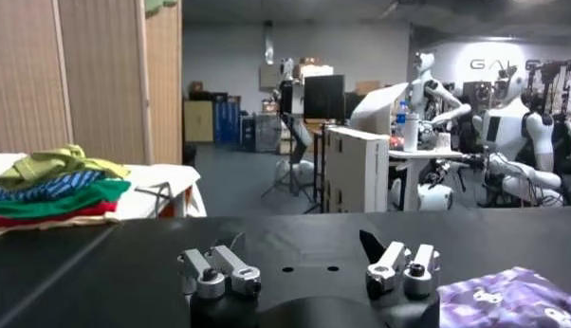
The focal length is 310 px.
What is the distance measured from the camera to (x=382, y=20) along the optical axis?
6.826 metres

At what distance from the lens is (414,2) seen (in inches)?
262.24

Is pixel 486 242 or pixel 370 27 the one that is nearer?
pixel 486 242

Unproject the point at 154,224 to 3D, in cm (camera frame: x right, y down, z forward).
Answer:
(-26.7, 12.2, 63.6)

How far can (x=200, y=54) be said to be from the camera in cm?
749.5

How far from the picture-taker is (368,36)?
6925mm

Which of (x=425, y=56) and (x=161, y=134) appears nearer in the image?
(x=161, y=134)

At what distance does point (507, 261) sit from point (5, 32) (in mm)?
2476

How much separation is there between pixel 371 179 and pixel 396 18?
21.700ft

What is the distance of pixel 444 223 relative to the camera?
642mm

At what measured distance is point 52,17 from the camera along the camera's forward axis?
6.175 feet

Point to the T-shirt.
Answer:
(519,305)

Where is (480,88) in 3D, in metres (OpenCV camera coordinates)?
(4.501, -1.740, 7.043)

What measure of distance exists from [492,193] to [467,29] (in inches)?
232.13

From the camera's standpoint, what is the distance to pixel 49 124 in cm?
196.5

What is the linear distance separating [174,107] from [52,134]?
2.738ft

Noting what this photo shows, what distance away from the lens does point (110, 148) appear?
2.073 meters

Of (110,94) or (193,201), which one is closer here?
(193,201)
